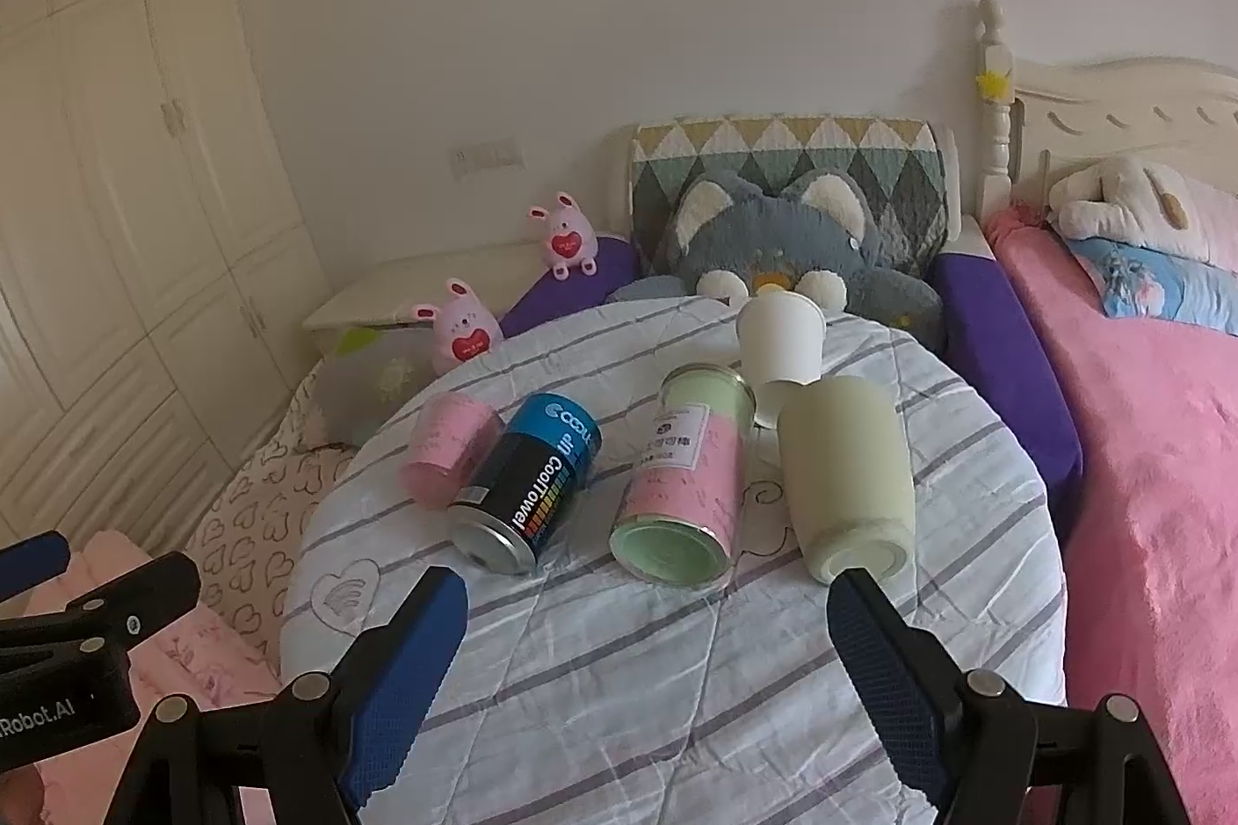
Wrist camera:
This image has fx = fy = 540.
In the camera image, is it false that the pink cup at (453, 431) isn't on the white paper cup at (780, 324)'s left? yes
In which direction, leftward or rightward from the camera, would a sideways sweep of the pink cup at (453, 431) bring it into contact with the white paper cup at (780, 324)? rightward
